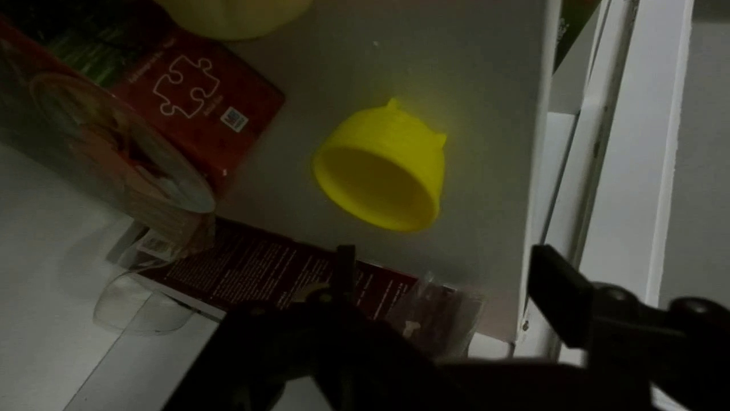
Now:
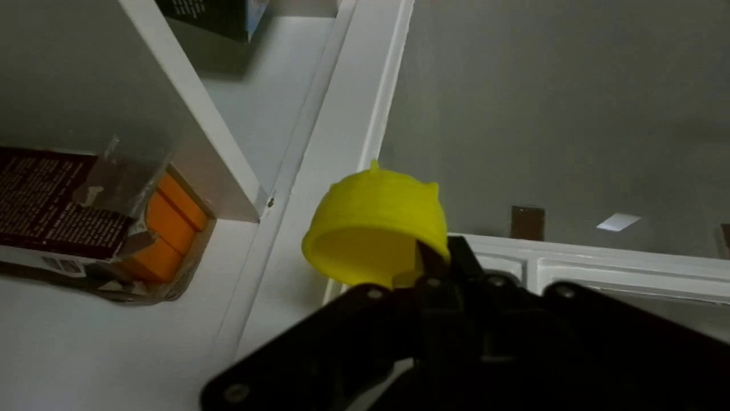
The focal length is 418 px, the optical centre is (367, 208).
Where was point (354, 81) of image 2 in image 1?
[620, 205]
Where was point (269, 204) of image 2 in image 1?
[524, 327]
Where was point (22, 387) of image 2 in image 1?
out of view
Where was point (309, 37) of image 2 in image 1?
[549, 138]
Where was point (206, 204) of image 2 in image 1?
hidden
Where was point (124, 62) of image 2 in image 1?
[487, 235]
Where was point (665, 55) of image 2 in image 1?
out of view
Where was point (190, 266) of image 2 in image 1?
hidden
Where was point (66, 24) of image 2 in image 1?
[455, 206]
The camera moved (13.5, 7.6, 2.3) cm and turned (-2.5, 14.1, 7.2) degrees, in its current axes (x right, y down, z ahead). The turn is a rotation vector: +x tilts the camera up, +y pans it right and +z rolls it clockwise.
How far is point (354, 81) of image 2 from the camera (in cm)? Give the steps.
Same point in image 1: (620, 205)
Lens distortion: small
Corrected for the turn = (620, 205) rotated by (2.5, -14.1, -7.2) degrees = (493, 166)
Parallax in x = 493 − 354 = 139 px
Pixels from centre = 493 − 367 = 126 px
Depth = (focal length × move right − pixels from centre × move ahead) / parallax = (418 × 13.5 − 126 × 2.3) / 139 = (5643 − 289.8) / 139 = 5353.2 / 139 = 38.5 cm
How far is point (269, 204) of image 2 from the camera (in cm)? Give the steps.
Same point in image 1: (524, 327)
Lens distortion: small
Corrected for the turn = (524, 327) rotated by (2.5, -14.1, -7.2) degrees = (425, 288)
Parallax in x = 425 − 269 = 156 px
Pixels from centre = 425 − 367 = 58 px
Depth = (focal length × move right − pixels from centre × move ahead) / parallax = (418 × 13.5 − 58 × 2.3) / 156 = (5643 − 133.4) / 156 = 5509.6 / 156 = 35.3 cm
